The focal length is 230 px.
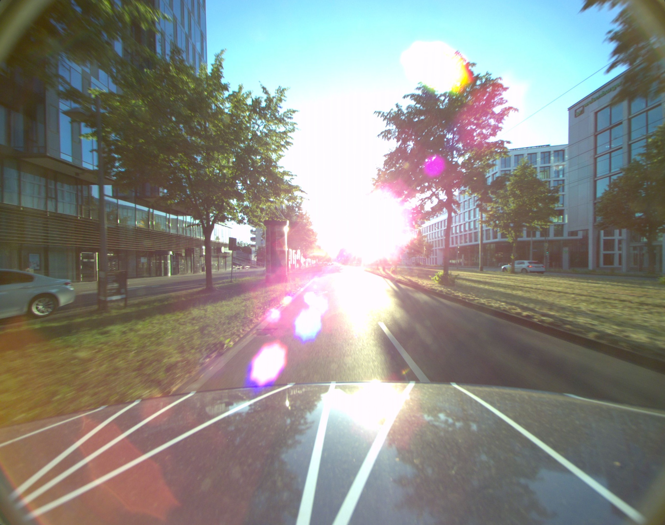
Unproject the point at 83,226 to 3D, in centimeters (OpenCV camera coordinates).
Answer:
(-1896, -288, 1767)

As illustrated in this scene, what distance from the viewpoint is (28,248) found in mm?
15186

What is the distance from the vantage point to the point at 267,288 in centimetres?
1333

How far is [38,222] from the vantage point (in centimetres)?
1566

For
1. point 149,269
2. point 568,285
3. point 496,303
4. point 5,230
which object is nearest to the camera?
point 496,303

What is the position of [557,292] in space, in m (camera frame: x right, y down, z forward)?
(9.50, 1.18, 9.91)

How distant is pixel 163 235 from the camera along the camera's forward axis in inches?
1019

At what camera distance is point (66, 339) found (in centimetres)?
497

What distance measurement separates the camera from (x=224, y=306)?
8521 millimetres

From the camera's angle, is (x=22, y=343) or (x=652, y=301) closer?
(x=22, y=343)

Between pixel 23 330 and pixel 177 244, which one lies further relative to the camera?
pixel 177 244

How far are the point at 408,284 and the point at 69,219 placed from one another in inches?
949

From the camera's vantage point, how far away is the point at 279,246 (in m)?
15.9

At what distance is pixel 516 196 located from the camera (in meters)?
20.3

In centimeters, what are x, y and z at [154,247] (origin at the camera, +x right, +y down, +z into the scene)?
(-1916, -190, 2500)

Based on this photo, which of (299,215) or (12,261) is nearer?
(12,261)

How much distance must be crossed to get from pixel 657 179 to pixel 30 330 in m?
25.2

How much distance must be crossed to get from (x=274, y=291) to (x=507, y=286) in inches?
482

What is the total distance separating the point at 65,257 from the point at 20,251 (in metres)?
2.61

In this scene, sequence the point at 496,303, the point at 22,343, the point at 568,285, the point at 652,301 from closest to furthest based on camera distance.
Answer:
the point at 22,343, the point at 496,303, the point at 652,301, the point at 568,285

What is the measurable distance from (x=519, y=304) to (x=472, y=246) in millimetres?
75111

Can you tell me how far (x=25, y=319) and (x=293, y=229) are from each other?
23.5 metres

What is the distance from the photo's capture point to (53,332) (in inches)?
217
